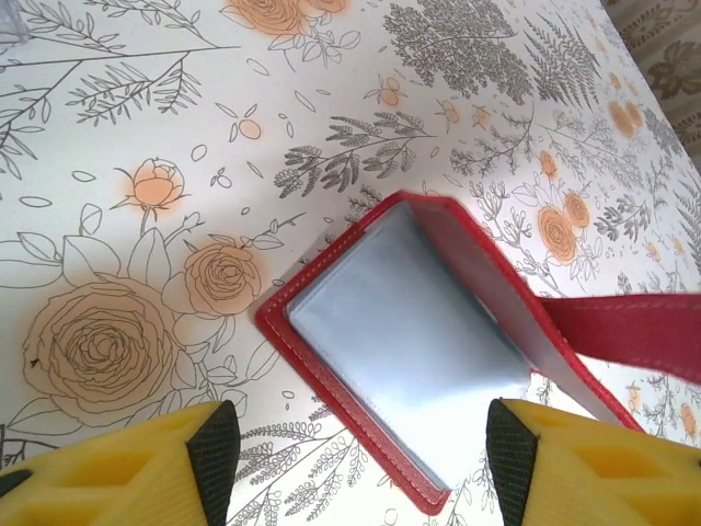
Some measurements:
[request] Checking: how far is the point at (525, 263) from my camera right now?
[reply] 24.9 cm
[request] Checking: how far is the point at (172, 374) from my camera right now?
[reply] 13.1 cm
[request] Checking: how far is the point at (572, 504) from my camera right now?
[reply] 5.8 cm
